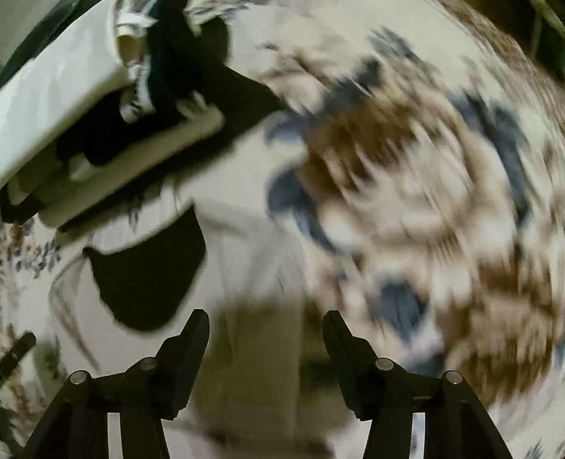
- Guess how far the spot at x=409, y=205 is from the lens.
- approx. 18.7 cm
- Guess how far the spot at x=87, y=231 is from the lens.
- approx. 27.0 cm
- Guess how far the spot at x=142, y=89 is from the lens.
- approx. 13.5 cm
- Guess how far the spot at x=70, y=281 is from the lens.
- approx. 25.8 cm
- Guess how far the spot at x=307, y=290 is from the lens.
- approx. 19.0 cm
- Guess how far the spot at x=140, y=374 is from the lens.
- approx. 6.3 cm
